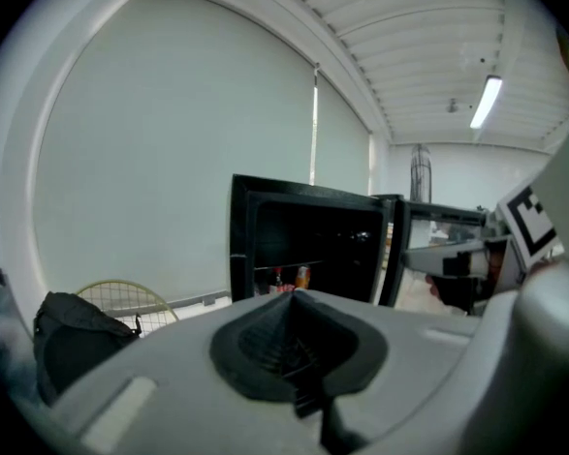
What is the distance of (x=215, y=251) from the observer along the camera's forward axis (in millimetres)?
774

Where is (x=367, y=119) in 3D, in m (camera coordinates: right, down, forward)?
(1.465, -1.879, 1.952)

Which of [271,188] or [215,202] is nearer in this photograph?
[271,188]

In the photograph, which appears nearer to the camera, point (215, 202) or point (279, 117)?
point (215, 202)

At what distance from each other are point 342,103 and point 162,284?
2.563m

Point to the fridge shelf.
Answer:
(291,265)

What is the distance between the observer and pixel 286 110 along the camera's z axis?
92.4 centimetres

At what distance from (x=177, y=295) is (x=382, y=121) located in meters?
3.645

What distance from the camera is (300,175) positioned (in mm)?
1130

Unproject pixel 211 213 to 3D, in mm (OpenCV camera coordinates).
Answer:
(-387, -72, 729)

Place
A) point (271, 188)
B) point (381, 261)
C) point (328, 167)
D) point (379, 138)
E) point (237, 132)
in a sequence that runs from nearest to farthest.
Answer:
point (271, 188) < point (381, 261) < point (237, 132) < point (328, 167) < point (379, 138)

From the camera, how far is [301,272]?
22.59 inches

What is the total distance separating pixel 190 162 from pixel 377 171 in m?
2.879

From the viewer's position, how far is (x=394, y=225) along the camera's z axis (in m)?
0.308

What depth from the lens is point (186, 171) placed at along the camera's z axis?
1.986 ft

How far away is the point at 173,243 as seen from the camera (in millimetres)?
619

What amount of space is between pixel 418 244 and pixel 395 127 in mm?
3733

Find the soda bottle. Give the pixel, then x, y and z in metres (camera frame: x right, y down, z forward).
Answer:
(278,281), at (-0.019, 0.174, 0.459)

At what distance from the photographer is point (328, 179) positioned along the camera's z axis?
140.5 cm
